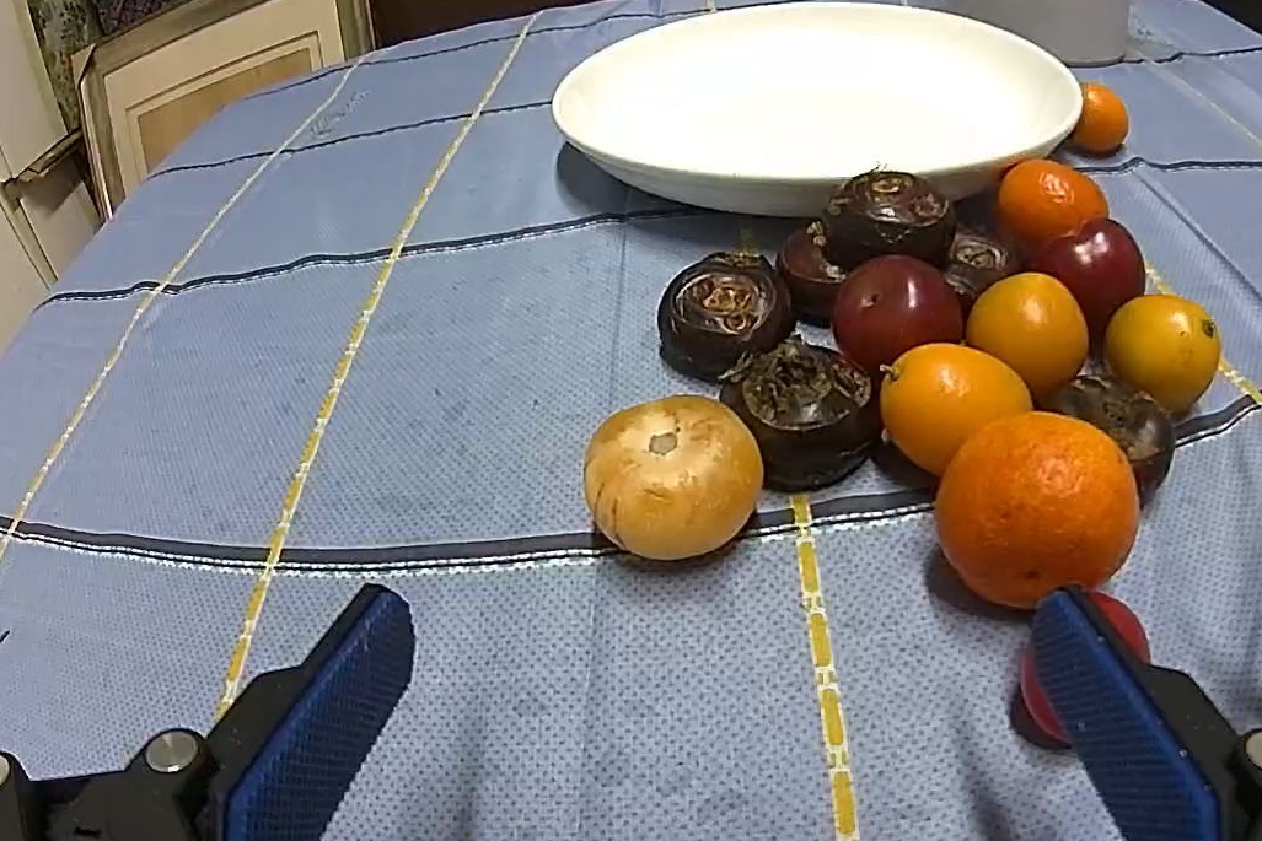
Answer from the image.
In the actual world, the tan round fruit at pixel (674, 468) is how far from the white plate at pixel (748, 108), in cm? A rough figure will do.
around 27cm
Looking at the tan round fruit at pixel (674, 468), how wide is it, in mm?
around 42mm
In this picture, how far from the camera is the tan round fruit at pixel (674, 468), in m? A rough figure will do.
around 0.17m
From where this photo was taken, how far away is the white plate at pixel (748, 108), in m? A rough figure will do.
around 0.38m
